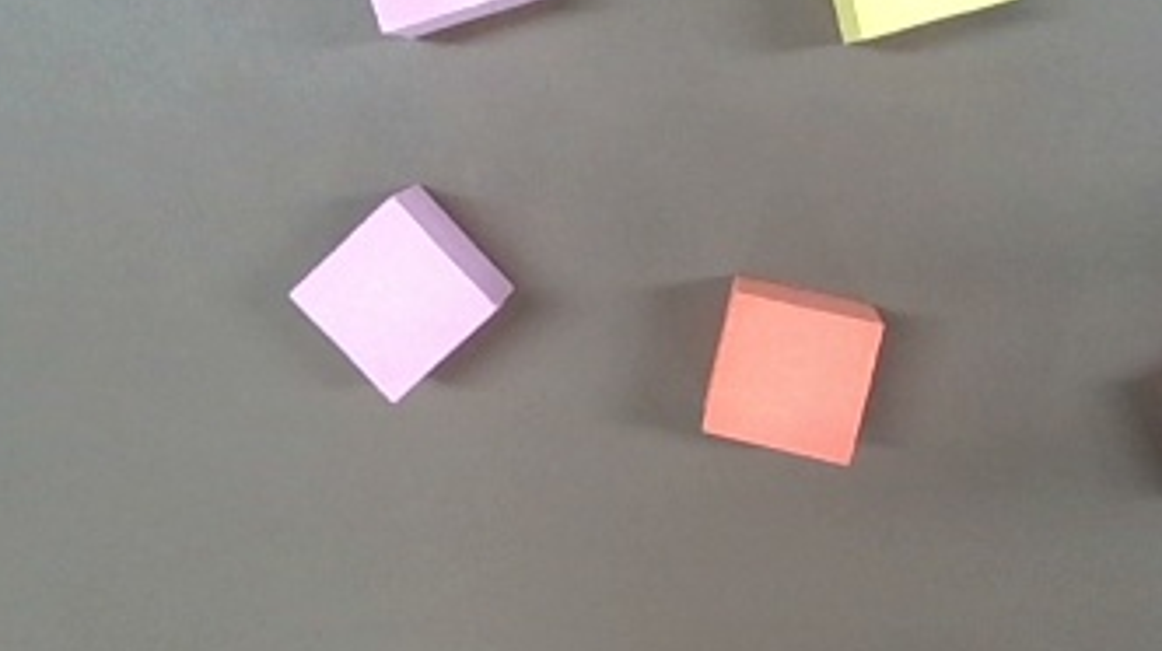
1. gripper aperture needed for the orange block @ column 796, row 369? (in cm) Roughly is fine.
~6 cm
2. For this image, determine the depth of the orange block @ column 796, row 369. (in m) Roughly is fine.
~0.55 m
